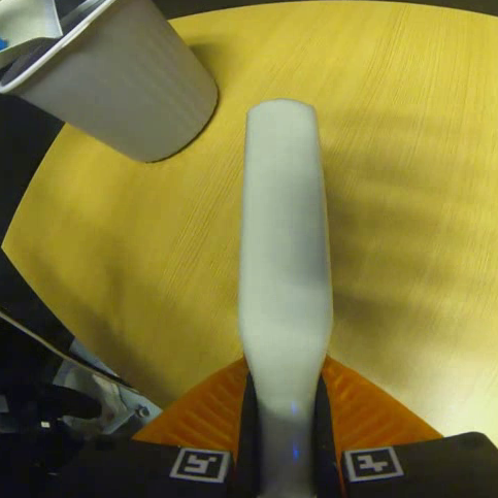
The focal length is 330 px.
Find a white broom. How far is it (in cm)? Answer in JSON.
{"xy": [284, 259], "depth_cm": 10.2}
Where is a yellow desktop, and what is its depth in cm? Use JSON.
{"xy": [462, 197], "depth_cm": 23.9}
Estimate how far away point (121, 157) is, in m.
0.385
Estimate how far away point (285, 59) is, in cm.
33.6
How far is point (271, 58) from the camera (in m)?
0.344
